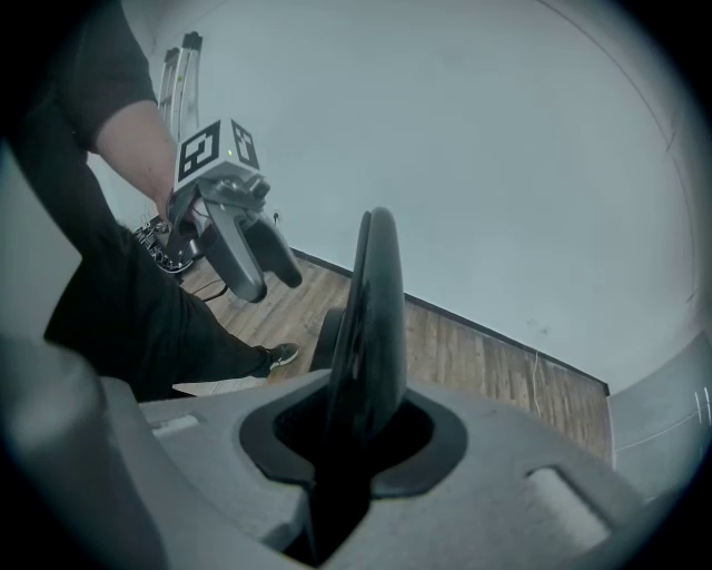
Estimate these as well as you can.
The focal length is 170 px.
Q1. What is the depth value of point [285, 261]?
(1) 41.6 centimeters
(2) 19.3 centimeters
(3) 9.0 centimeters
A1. 2

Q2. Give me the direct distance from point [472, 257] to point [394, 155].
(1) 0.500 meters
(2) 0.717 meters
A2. 2

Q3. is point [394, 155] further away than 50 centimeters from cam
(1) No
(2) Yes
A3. 2

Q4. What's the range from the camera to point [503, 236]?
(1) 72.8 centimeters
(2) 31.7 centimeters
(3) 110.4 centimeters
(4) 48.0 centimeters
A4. 1

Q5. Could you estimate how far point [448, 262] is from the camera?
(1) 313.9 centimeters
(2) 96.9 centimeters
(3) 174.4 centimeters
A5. 2

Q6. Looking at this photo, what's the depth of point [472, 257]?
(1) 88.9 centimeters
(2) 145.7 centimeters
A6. 1

